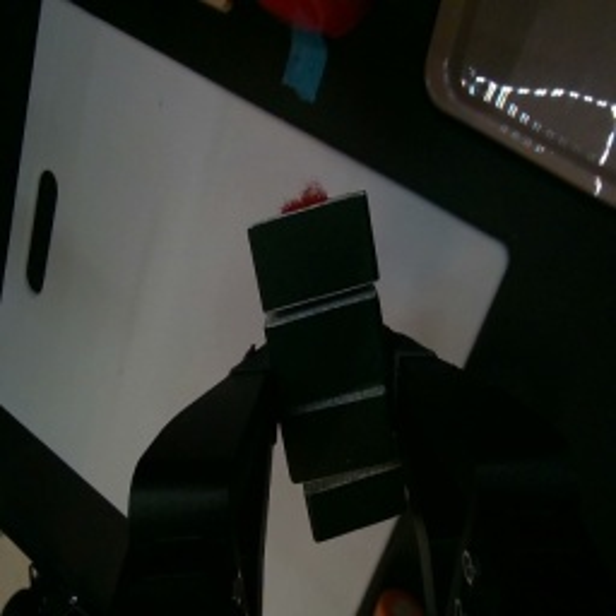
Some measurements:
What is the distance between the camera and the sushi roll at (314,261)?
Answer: Roughly 10.8cm
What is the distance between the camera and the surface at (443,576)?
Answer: Roughly 9.9cm
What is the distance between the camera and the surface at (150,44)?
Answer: Roughly 27.5cm
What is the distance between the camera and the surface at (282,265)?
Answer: Roughly 10.8cm
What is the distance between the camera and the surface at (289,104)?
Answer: Roughly 24.6cm
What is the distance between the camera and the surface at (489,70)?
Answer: Roughly 20.6cm
